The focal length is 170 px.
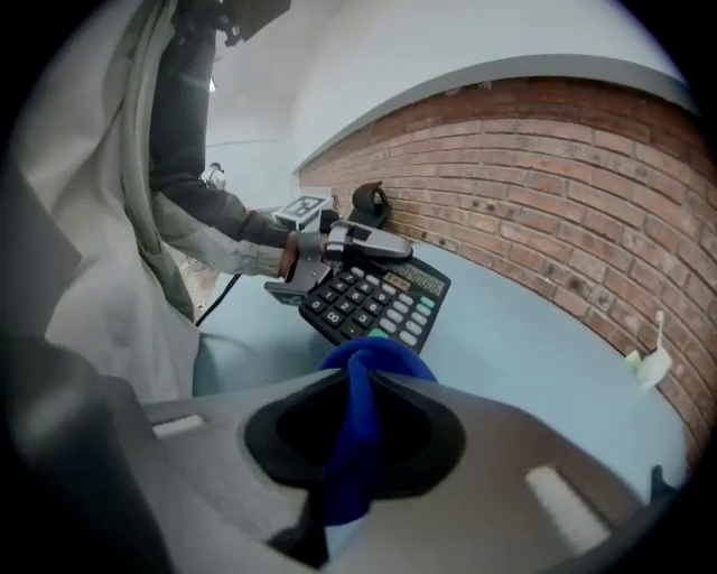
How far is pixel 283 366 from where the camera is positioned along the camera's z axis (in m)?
0.22

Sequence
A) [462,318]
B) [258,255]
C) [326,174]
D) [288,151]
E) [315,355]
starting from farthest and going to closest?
[288,151]
[326,174]
[462,318]
[315,355]
[258,255]

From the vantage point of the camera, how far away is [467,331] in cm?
27.7

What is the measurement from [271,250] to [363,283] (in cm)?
12.4

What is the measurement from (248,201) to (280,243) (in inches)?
150.68

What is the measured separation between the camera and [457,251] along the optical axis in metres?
0.63

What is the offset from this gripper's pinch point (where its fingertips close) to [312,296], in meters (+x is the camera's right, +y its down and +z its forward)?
(-0.042, -0.042, 0.067)

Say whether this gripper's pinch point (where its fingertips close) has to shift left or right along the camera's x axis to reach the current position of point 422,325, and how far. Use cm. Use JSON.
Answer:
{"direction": "right", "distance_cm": 7.3}

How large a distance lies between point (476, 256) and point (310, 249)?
62.0 cm

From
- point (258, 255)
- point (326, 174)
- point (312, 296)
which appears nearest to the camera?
point (312, 296)

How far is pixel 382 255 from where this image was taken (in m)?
0.21

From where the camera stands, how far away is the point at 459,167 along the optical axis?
0.52 meters

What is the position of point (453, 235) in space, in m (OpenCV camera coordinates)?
(0.387, -0.207, 0.632)

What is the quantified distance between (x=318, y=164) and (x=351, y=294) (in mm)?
2380

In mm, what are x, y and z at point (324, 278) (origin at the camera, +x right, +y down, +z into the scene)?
(-40, -9, 194)

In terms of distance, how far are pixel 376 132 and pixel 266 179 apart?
3.04 meters

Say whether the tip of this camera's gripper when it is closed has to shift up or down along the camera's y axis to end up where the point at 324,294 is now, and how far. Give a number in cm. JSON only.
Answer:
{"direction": "up", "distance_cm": 4.4}

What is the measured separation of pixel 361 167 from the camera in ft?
3.62

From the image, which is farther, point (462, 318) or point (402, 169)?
point (402, 169)

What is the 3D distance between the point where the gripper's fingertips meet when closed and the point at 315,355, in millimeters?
151

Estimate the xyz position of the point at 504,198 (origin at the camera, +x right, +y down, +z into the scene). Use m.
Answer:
(0.476, -0.285, 0.417)

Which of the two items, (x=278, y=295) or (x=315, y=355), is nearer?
(x=278, y=295)

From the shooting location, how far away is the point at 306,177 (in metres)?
2.48

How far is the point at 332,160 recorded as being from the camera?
1.52m

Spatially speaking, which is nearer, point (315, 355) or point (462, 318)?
point (315, 355)

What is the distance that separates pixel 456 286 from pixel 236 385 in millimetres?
506

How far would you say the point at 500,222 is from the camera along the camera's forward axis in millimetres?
453
